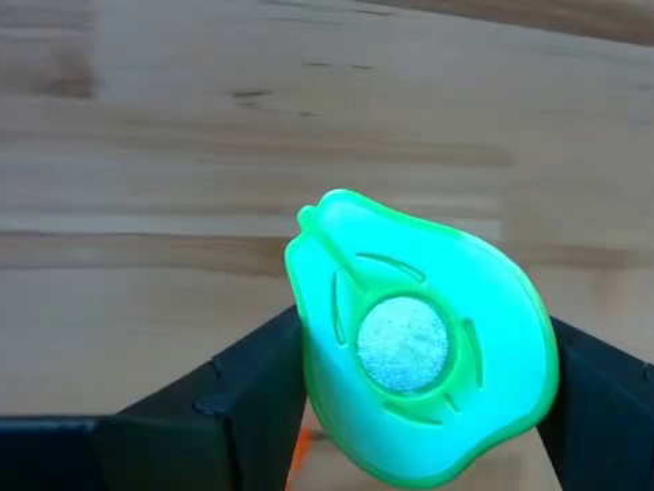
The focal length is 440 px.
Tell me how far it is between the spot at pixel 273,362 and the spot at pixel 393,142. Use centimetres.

Around 11.4 centimetres.

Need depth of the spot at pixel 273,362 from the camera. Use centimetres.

Close to 7.5 centimetres.

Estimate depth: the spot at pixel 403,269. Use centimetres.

Close to 8.6 centimetres.

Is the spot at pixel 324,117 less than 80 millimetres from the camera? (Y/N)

N

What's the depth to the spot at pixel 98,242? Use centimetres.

15.6 centimetres or so.

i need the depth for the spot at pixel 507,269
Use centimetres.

Estimated at 7.9 centimetres.

